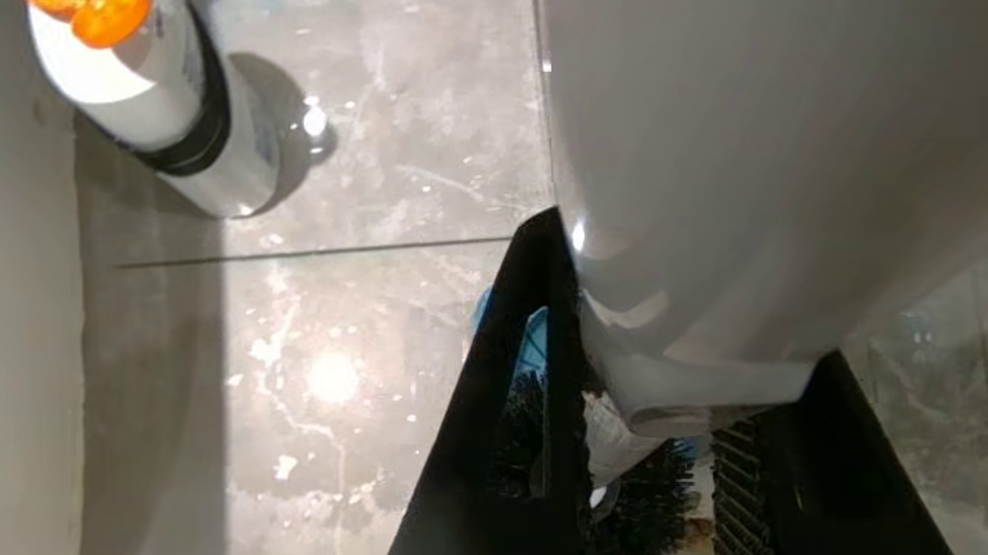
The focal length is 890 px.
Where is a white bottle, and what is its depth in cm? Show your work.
Location: (160, 65)
Endpoints: (98, 123), (196, 13)
Size in the image = sqrt((196 - 98)^2 + (123 - 13)^2) = 147 px
Physical size ≈ 6.4 cm
Distance from the camera = focal length * physical size / size in the image = 890 * 6.4 / 147 = 38.7 cm
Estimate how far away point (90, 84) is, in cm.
34.6
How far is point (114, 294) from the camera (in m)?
0.556
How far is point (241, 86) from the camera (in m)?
0.482
